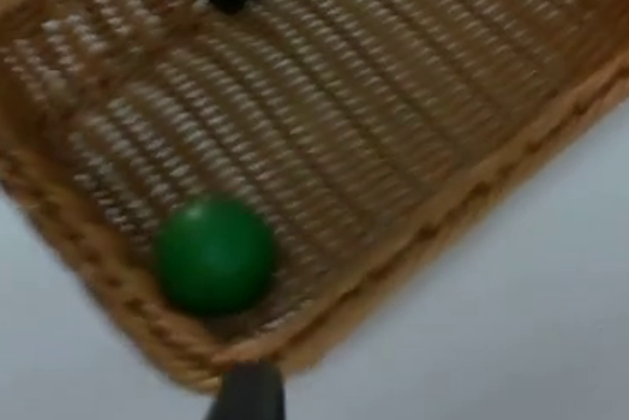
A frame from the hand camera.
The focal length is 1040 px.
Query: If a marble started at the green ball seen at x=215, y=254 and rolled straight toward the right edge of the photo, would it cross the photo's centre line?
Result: yes
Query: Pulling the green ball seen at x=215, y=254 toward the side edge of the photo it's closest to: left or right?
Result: left
